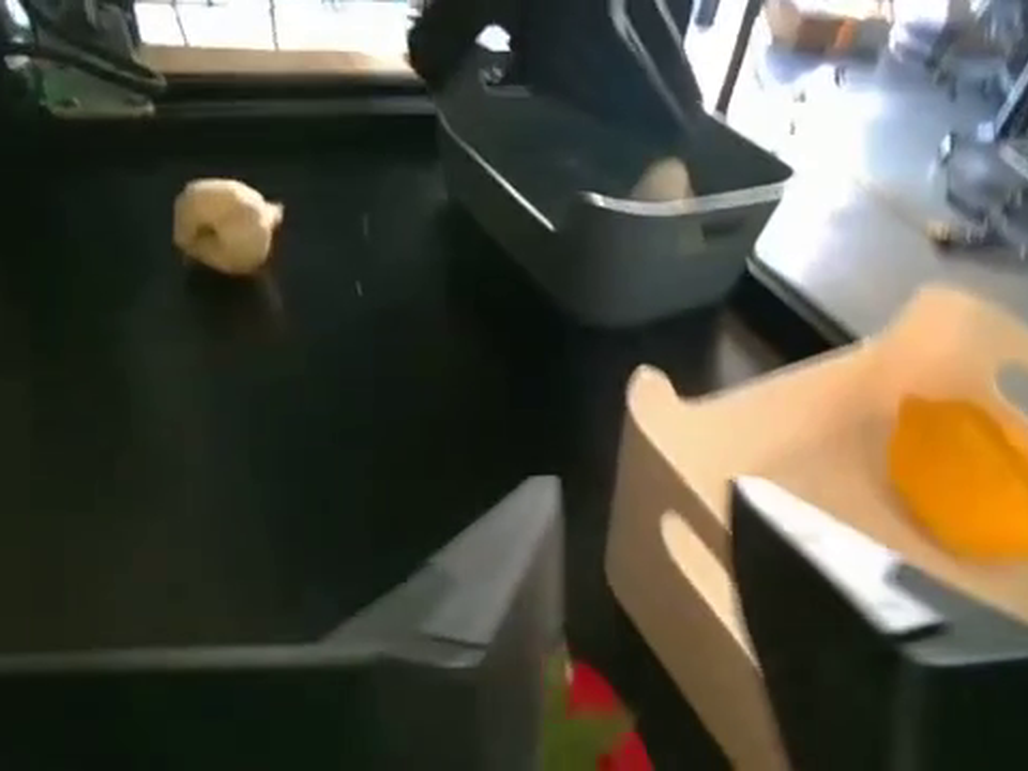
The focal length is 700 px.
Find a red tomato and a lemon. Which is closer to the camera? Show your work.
Red tomato: pixel (594, 735), depth ≈ 15.4 cm
Lemon: pixel (975, 482), depth ≈ 26.5 cm
Depths: 15.4 < 26.5
Answer: red tomato
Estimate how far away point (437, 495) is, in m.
0.266
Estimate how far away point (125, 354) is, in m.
0.288
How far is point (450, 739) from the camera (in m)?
0.048
